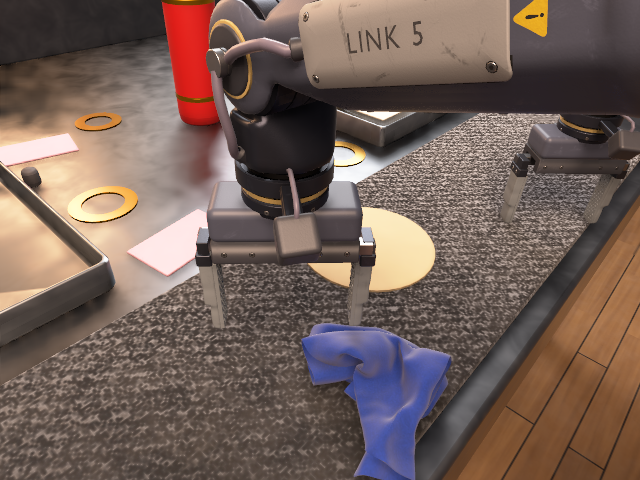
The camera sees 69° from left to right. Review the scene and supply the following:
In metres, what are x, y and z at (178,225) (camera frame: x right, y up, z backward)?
(-0.188, 0.019, -0.616)

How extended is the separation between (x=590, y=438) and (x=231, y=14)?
4.653 ft

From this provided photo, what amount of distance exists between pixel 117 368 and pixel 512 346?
388mm

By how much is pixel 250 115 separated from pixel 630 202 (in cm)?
67.7

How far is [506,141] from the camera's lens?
0.852m

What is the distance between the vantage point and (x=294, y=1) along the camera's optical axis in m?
0.219

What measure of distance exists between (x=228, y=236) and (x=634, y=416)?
144.2 cm

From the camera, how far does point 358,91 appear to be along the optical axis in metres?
0.209

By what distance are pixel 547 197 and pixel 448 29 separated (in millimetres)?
620

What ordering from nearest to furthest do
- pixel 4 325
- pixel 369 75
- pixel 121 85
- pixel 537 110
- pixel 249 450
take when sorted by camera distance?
pixel 537 110, pixel 369 75, pixel 249 450, pixel 4 325, pixel 121 85

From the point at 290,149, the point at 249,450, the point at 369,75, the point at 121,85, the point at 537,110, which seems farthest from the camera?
the point at 121,85

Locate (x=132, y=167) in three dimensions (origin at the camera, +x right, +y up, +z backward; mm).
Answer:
(-301, 116, -744)

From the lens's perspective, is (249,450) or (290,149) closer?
(290,149)

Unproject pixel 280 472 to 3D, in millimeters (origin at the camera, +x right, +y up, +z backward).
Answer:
(-30, -179, -357)

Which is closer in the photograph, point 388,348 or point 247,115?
point 247,115

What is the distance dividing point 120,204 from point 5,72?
0.697m

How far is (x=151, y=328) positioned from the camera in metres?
0.467

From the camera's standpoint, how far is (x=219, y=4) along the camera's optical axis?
254 millimetres

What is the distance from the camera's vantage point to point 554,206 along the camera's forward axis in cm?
67.9

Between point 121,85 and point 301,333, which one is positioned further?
point 121,85

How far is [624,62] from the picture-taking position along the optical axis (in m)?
0.123

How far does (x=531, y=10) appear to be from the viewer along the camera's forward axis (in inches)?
5.29

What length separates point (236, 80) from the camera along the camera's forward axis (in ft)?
0.847
